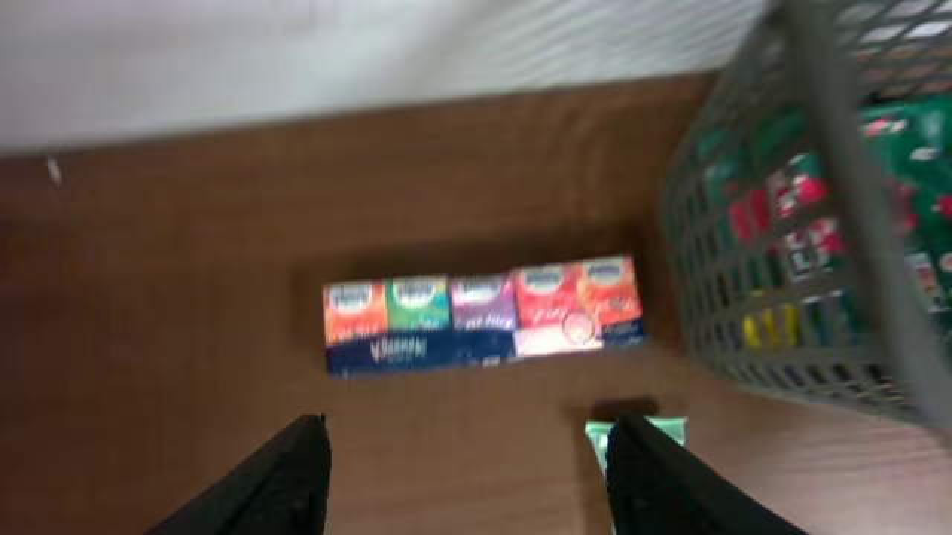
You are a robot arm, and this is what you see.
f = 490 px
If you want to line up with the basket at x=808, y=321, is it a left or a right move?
Right
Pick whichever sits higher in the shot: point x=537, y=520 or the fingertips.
The fingertips
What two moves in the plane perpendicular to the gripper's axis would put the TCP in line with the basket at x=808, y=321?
Right by 172 mm / down by 62 mm
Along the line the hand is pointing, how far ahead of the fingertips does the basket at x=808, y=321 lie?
141 mm
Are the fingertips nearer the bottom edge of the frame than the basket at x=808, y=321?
Yes
